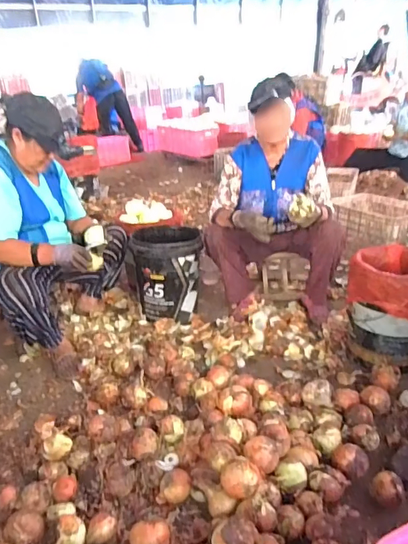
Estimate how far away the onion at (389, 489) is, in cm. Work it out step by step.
Endpoints: (387, 469), (387, 509)
True size: about 9.6 cm
Apparent size = 509 - 469 = 40 px
Focal length: about 430 px
Distance from the camera = focal length * true size / apparent size = 430 * 9.6 / 40 = 103.2 cm
